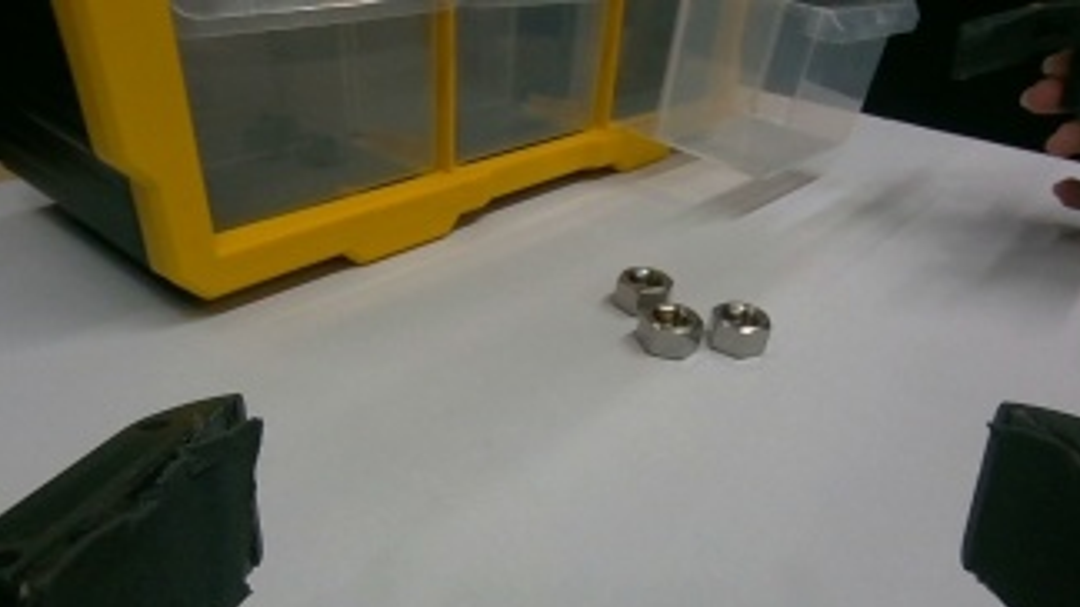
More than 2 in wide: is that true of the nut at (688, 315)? nope
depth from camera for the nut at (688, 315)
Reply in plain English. The range from the camera to the nut at (688, 315) is 0.268 m.
